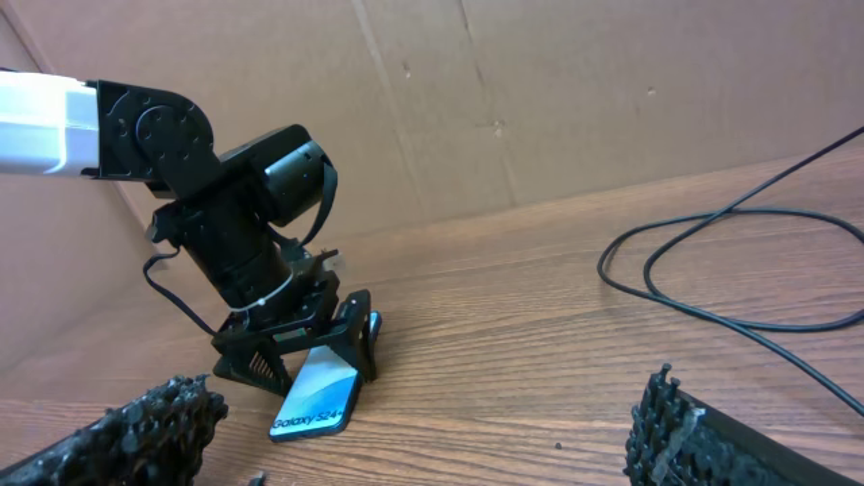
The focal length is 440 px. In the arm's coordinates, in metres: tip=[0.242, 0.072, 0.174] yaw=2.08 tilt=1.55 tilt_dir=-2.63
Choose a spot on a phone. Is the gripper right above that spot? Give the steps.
Phone: pixel (316, 411)
Going straight down, the gripper lands: below the picture
Offset right in the picture: about -0.167 m
Offset up in the picture: about 0.208 m
Picture right, in the arm's axes = (cos(yaw), sin(yaw)) = (cos(2.08), sin(2.08)) = (-0.487, 0.873)
Picture up, in the arm's axes = (-sin(yaw), cos(yaw)) = (-0.873, -0.487)
Move = offset right * picture right + offset up * picture up = -0.167 * (-0.487, 0.873) + 0.208 * (-0.873, -0.487) = (-0.100, -0.247) m
Target = tip + move = (0.242, 0.072) + (-0.100, -0.247) = (0.142, -0.175) m
Distance to move = sqrt((-0.100)^2 + (-0.247)^2) = 0.266 m
Lined up (within 0.02 m)? 0.266 >= 0.02, so no
